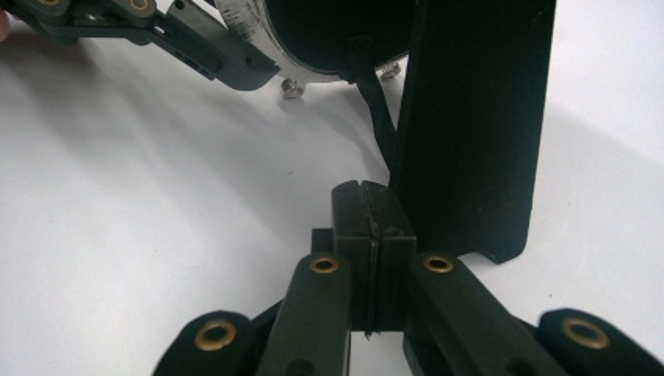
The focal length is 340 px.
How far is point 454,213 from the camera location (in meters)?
0.113

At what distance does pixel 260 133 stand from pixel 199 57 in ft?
0.157

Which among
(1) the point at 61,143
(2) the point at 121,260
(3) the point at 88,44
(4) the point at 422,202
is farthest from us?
(3) the point at 88,44

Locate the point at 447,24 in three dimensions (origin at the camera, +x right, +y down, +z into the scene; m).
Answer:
(0.037, -0.052, 0.107)

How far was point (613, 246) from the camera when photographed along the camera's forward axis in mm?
147

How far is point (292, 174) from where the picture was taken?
151 mm

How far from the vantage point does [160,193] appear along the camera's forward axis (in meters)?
0.140

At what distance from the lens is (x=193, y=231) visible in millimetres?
132

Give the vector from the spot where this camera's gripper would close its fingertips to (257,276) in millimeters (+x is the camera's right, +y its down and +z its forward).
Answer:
(-36, 26, 13)

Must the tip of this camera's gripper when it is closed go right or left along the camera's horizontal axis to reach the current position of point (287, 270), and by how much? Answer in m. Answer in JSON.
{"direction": "left", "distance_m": 0.025}

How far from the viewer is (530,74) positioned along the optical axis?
11.9 cm

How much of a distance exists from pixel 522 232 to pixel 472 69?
6.9 cm

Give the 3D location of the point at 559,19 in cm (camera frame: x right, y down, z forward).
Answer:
(16.9, -12.5, 25.0)

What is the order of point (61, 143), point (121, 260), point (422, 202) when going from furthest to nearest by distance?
1. point (61, 143)
2. point (121, 260)
3. point (422, 202)

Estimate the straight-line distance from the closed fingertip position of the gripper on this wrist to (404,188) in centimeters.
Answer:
2.0

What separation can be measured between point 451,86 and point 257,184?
0.086 meters

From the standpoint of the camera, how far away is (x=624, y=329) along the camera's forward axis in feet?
0.417

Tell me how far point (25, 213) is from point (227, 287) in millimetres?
84

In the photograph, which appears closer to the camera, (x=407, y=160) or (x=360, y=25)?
(x=407, y=160)

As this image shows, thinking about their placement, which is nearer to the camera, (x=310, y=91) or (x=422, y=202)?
(x=422, y=202)

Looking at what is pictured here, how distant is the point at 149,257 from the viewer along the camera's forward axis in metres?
0.125

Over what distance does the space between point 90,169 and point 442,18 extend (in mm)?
148

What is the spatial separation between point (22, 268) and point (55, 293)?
16mm

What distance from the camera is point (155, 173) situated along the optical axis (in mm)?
145

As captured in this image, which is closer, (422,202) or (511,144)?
(422,202)

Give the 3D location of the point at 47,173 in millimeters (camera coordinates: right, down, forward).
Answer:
(-117, -6, 140)

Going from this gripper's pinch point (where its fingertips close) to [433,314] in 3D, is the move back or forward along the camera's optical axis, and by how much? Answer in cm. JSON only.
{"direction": "back", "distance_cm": 5.3}
